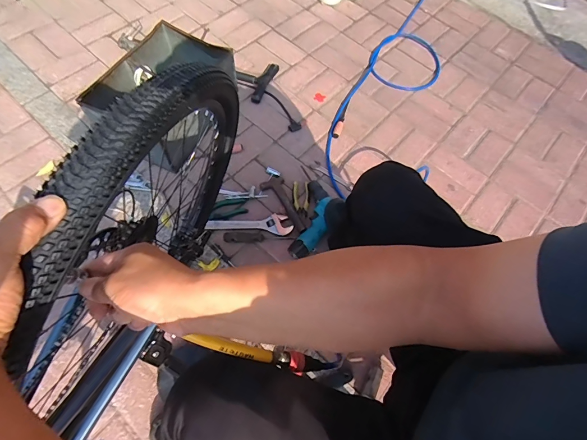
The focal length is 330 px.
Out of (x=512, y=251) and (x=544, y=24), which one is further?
(x=544, y=24)

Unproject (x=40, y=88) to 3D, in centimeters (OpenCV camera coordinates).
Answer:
(-84.1, -43.5, 108.3)

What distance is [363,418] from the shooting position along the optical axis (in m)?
0.39

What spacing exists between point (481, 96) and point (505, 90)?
10.8cm

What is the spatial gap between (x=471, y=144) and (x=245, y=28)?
95.3cm

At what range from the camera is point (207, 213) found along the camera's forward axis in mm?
819

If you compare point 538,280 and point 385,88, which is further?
point 385,88

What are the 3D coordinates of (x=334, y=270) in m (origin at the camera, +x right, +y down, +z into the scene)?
(0.038, 0.046, 0.298)

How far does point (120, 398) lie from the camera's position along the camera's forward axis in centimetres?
72.7

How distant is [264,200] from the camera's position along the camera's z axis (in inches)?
38.89

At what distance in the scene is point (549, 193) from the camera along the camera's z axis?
3.422 ft

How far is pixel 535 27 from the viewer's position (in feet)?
4.49

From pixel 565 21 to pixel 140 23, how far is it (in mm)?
1755

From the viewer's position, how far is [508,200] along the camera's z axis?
1027mm

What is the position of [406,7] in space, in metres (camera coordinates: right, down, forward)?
(0.477, -0.902, 1.381)

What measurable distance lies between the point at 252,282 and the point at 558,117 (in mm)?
1409

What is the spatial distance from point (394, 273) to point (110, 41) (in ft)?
4.47

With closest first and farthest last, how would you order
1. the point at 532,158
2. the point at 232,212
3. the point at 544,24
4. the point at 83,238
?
1. the point at 83,238
2. the point at 232,212
3. the point at 532,158
4. the point at 544,24

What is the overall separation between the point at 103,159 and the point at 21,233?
8.3cm

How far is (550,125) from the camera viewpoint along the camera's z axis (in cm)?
116.9

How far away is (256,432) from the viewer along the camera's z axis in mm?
326

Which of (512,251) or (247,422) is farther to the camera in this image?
(247,422)

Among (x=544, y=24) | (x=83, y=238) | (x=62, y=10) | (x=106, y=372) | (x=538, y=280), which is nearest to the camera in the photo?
(x=538, y=280)
